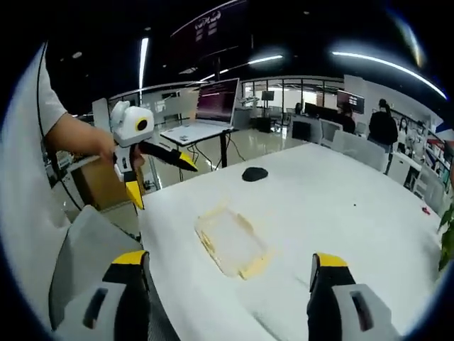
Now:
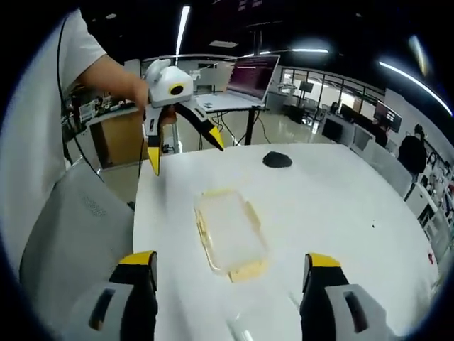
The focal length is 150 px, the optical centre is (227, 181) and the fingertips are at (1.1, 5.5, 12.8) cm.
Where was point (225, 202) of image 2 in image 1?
[221, 219]
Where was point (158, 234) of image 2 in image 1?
[170, 259]
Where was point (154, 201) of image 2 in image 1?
[158, 231]
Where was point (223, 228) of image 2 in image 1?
[225, 240]
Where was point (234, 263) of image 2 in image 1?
[241, 264]
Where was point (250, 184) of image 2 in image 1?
[237, 200]
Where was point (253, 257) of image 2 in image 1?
[254, 255]
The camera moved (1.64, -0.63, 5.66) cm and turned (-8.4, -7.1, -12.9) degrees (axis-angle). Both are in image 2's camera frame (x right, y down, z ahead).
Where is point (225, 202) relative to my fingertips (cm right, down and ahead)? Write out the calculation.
Same point in image 1: (221, 219)
Lens distortion: small
With the camera's turn undone = (221, 219) rotated by (8.4, 7.1, 12.9) degrees = (234, 196)
Disparity in x = 234 − 225 = 9 px, too small to triangulate
Depth ≈ 33.0 cm
Right of the camera ≈ -0.4 cm
Down from the camera ≈ 4.8 cm
Offset = (right, down, depth) − fingertips = (-0.4, 4.8, 33.0) − (1.1, 5.5, 12.8) = (-1.5, -0.7, 20.2) cm
Between the fingers? no
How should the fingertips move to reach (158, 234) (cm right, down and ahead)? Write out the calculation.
Same point in image 1: (170, 259)
Lens distortion: too large to triangulate
Depth ≈ 25.0 cm
Right of the camera ≈ -13.2 cm
Down from the camera ≈ 10.1 cm
Offset = (right, down, depth) − fingertips = (-13.2, 10.1, 25.0) − (1.1, 5.5, 12.8) = (-14.3, 4.6, 12.2) cm
Between the fingers? no
